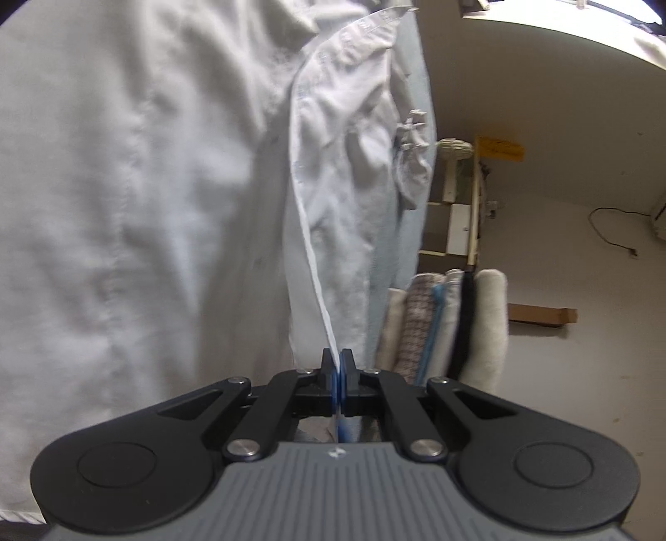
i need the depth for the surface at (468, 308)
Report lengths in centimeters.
The surface at (468, 308) appears at a camera distance of 47.2 centimeters.
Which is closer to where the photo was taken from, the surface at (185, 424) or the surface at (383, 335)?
Looking at the surface at (185, 424) and the surface at (383, 335), the camera sits closer to the surface at (185, 424).
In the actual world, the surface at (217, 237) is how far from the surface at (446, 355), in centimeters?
The vector from the surface at (217, 237) to the surface at (446, 355) has a length of 40.6 centimeters.
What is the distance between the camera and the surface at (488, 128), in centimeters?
Relative to the camera, the surface at (488, 128) sits at a depth of 145.5 centimeters.
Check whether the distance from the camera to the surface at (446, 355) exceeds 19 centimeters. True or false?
True.
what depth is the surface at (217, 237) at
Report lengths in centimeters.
Measured from the camera, the surface at (217, 237) is 16.2 centimeters away.
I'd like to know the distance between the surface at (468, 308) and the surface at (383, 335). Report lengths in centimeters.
The vector from the surface at (468, 308) to the surface at (383, 335) has a length of 15.8 centimeters.
